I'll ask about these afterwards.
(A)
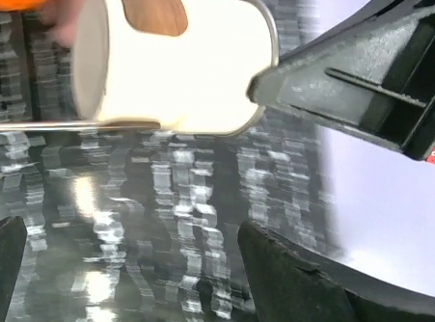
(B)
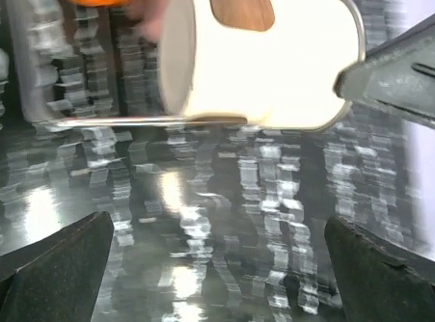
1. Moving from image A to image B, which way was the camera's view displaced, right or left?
Left
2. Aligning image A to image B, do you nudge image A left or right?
Right
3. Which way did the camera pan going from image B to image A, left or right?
Right
